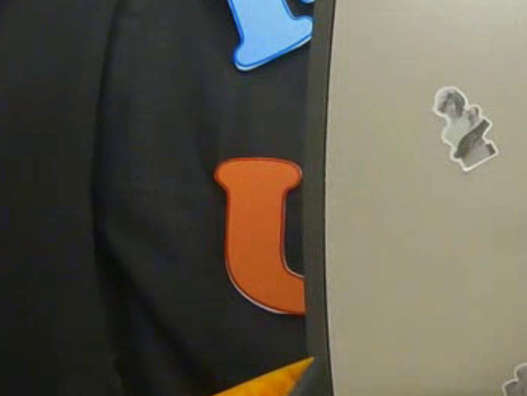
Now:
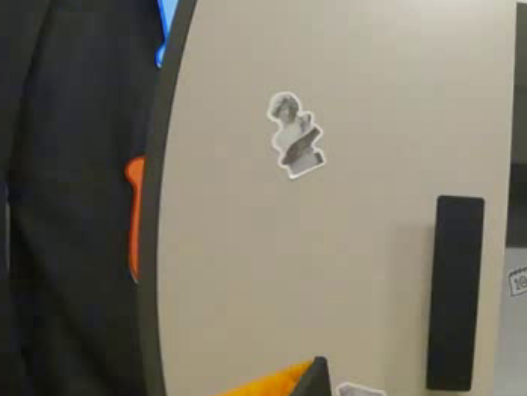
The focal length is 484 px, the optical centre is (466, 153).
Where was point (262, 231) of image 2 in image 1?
[440, 225]
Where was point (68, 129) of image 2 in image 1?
[148, 138]
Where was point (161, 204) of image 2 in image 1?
[326, 205]
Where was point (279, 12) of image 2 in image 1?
[429, 8]
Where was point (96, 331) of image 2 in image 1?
[194, 338]
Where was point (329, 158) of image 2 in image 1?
[500, 149]
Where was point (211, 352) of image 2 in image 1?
[386, 351]
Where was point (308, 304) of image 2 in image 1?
[489, 292]
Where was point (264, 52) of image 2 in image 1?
[420, 48]
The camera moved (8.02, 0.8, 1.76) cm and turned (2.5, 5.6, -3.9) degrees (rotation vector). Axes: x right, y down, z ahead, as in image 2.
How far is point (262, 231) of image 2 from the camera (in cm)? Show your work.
In image 1: (440, 225)
Lens distortion: too large to triangulate
Estimated depth ≈ 29.0 cm
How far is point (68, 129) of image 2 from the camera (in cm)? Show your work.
In image 1: (148, 138)
Lens distortion: too large to triangulate
Estimated depth ≈ 62.9 cm
